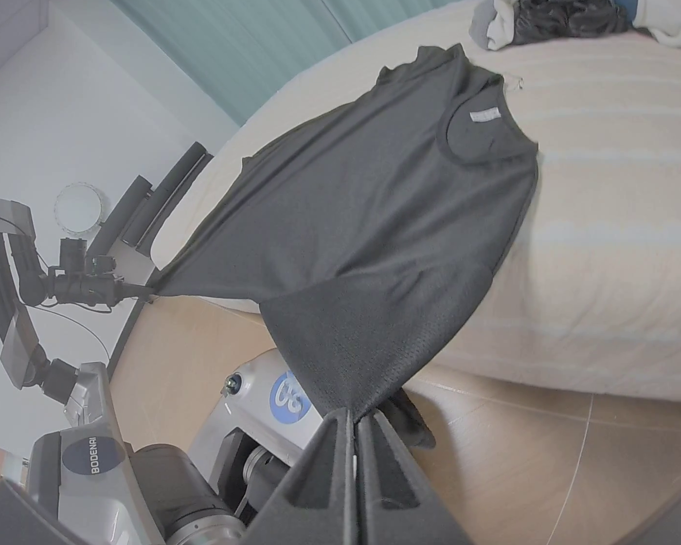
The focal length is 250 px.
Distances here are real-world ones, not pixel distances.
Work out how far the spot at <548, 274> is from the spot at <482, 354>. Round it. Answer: about 13 cm
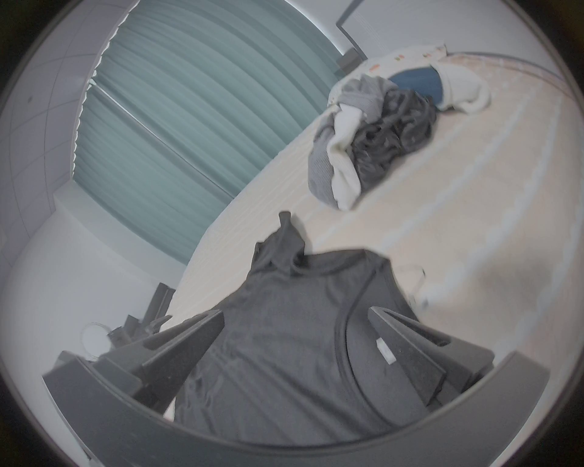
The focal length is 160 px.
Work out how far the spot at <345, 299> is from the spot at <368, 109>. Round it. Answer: about 25 cm
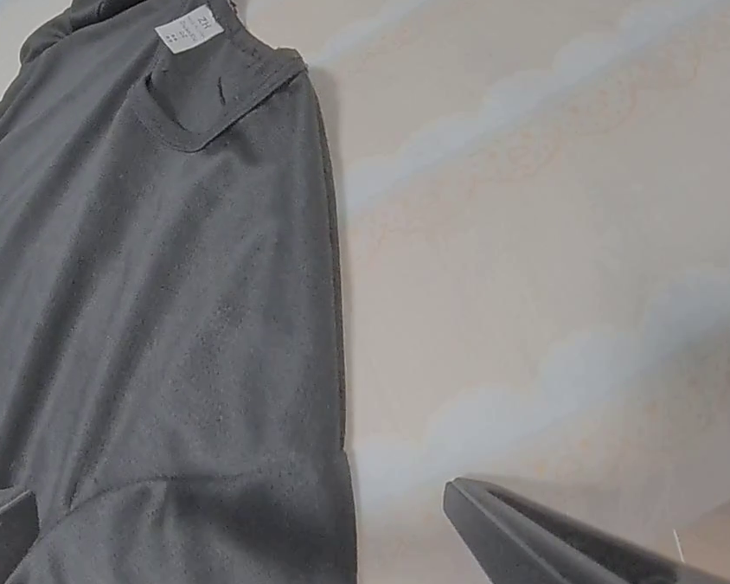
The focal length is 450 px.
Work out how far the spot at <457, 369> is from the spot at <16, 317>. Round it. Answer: about 21 cm
